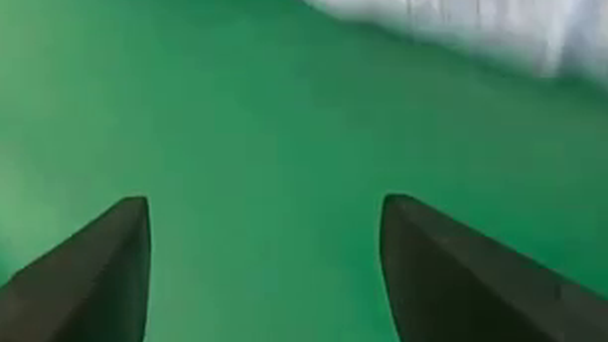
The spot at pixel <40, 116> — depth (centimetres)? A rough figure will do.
20cm

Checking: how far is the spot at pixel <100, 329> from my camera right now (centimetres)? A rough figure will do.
7cm

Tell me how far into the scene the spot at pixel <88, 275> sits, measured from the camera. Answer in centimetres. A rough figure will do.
7cm

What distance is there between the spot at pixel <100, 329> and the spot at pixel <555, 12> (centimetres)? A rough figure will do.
10cm

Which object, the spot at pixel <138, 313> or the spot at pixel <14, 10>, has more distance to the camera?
the spot at pixel <14, 10>

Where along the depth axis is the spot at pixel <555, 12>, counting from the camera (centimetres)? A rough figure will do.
12cm

